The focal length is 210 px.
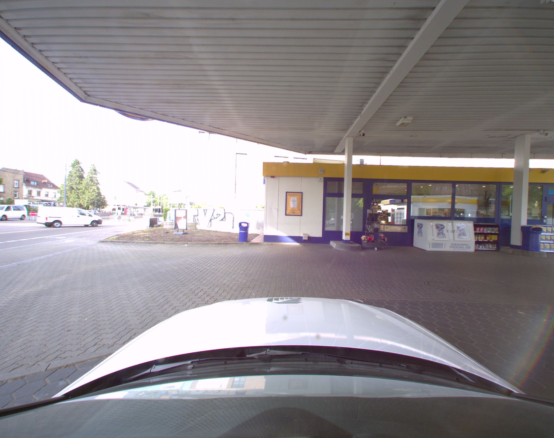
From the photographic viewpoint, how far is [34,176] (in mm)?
69766

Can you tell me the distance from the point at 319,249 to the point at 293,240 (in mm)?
1597

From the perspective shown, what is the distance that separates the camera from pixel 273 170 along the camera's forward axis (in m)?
9.28

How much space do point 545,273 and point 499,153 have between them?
25.6 ft

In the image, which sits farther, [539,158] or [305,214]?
[539,158]

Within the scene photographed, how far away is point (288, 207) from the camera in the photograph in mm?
9351

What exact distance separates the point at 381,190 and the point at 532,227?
6.31m

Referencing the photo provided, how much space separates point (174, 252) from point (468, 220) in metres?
12.4

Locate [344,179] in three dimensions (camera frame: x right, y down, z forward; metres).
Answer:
(2.83, -1.65, 8.73)

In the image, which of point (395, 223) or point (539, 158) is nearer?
point (395, 223)

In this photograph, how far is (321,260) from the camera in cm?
652

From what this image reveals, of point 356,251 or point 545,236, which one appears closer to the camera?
point 356,251

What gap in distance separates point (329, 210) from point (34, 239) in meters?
17.0

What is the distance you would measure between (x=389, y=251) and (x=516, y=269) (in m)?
3.24

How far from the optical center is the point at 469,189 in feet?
36.8

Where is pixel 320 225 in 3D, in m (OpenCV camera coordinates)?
(1.93, 0.27, 9.31)

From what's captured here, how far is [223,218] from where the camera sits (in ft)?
54.5

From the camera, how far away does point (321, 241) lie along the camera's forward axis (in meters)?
9.29

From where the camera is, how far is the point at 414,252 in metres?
7.76

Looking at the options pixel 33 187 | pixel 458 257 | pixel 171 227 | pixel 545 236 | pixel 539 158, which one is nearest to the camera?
pixel 458 257

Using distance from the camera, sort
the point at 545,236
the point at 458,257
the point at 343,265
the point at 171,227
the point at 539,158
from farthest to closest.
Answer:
the point at 171,227 → the point at 539,158 → the point at 545,236 → the point at 458,257 → the point at 343,265

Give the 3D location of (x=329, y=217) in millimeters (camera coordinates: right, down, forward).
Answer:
(2385, -53, 9350)

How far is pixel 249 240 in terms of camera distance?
10.4 metres
